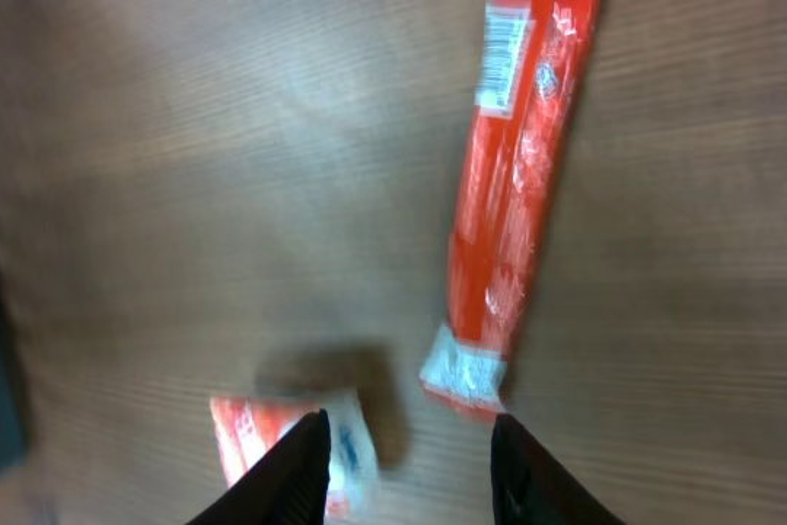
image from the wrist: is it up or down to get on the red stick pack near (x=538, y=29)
up

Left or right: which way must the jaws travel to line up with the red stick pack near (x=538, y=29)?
right

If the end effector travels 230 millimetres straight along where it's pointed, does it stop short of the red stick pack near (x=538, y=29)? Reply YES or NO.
NO

